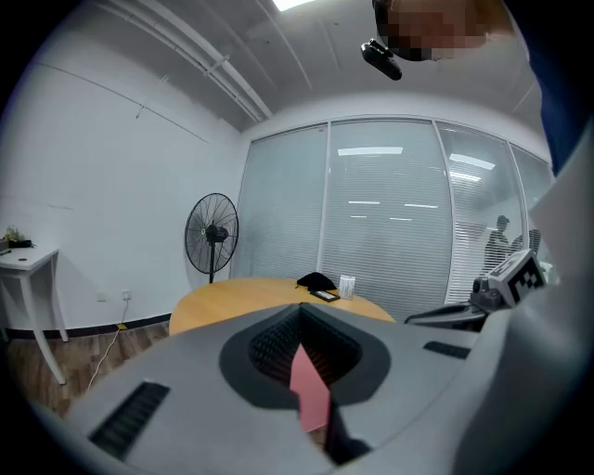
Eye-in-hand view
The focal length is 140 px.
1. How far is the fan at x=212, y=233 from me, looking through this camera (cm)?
114 centimeters.
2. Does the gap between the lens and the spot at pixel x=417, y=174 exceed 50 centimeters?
Yes.
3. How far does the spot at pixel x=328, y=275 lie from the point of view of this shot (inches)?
43 inches.
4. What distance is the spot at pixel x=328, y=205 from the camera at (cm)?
113 centimeters.
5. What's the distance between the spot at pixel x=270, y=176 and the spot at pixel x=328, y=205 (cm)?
70 centimeters.
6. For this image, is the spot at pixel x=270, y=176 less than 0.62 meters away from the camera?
No.
